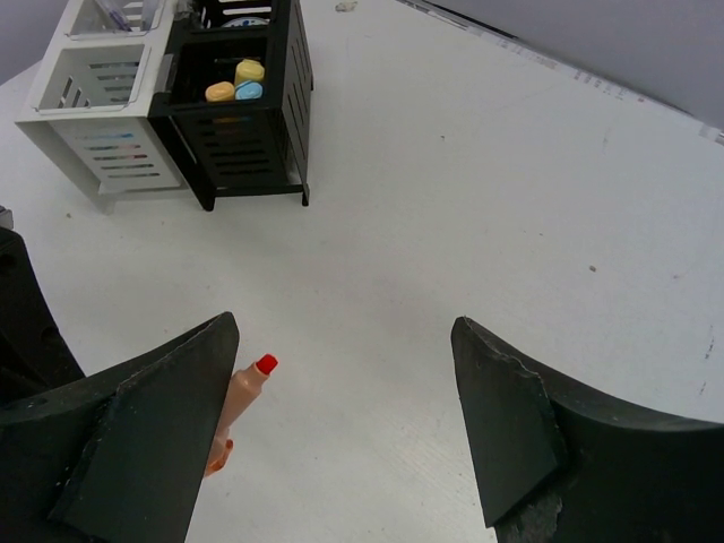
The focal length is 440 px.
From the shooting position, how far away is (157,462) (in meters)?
0.093

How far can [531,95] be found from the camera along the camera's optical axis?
50.9cm

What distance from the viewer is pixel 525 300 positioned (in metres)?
0.398

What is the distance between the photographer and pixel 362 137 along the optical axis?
1.618 feet

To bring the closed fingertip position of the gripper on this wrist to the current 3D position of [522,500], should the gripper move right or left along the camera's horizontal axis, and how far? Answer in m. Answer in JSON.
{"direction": "right", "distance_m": 0.038}

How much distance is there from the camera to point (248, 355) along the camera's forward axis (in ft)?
1.274

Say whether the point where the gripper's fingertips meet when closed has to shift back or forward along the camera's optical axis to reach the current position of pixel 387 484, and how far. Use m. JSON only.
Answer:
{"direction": "forward", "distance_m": 0.188}

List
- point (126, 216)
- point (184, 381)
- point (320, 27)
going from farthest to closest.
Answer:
point (320, 27), point (126, 216), point (184, 381)

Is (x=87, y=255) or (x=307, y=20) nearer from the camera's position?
(x=87, y=255)

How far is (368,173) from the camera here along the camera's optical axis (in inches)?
18.51

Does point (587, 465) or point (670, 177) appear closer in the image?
point (587, 465)

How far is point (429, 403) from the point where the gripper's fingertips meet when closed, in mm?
238

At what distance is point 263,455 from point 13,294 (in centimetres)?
24.6

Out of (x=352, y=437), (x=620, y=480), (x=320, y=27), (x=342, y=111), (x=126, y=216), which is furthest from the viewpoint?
(x=320, y=27)

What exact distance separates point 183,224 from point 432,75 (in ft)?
1.107

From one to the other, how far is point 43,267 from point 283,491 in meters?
0.330

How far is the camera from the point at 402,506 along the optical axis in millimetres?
330

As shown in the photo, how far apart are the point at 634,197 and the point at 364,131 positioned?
0.288m

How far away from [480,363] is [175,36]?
406 mm

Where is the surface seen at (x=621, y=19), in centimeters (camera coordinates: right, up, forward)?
(28.8, 28.7, 48.7)

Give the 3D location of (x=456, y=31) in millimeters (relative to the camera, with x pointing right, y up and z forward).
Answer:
(121, 318, 566)

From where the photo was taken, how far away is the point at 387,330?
392 millimetres

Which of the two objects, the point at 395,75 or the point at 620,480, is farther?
the point at 395,75

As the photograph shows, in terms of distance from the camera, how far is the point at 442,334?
0.388 meters

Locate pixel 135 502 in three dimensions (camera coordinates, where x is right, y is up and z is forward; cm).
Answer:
(-4.3, -4.3, 8.4)

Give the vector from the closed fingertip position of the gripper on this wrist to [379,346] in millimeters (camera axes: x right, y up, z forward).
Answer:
(21, -43, 237)

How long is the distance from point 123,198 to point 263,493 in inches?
13.24
